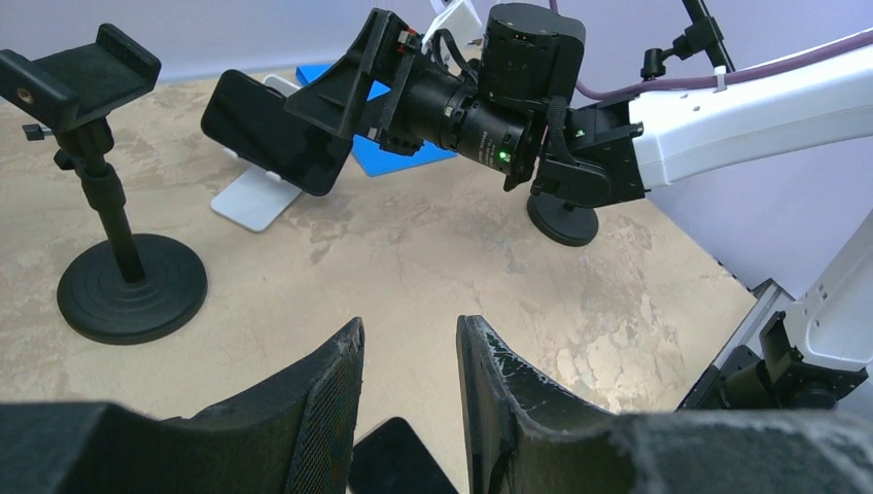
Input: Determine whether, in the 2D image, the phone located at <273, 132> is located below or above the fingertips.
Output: Above.
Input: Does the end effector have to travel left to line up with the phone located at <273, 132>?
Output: Yes.
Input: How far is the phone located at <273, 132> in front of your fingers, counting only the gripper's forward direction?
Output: 31.0 centimetres.
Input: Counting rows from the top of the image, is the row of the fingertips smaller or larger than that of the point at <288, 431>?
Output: Smaller.
